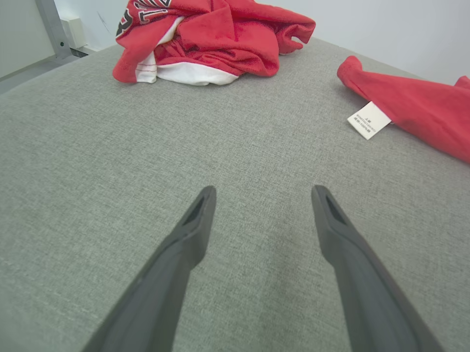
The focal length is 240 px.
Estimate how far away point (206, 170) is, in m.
0.166
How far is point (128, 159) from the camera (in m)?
0.163
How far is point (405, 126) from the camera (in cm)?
21.3
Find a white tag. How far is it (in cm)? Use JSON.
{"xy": [368, 120], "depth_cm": 21.2}
